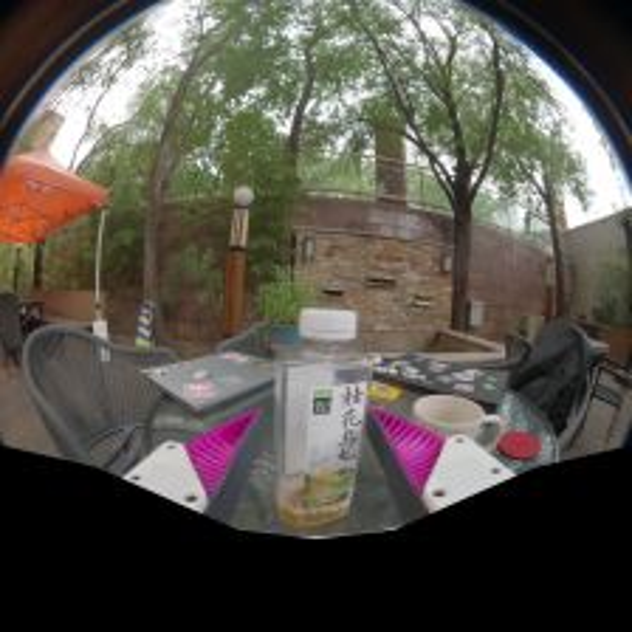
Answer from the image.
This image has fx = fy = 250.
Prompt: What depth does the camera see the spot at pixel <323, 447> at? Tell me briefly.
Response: 0.14 m or so.

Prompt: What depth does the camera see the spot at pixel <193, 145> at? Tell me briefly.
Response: 2.37 m or so.

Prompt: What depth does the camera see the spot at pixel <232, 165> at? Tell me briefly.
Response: 2.53 m or so.

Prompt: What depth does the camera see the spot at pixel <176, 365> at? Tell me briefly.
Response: 0.50 m or so.

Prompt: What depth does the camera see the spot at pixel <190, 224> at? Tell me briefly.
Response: 2.57 m or so.

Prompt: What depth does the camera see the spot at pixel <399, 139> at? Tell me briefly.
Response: 3.15 m or so.

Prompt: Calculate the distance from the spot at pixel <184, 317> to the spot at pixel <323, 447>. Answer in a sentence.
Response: It's about 3.07 m.

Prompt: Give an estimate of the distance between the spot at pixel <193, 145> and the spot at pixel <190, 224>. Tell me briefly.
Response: Around 1.19 m, point to point.

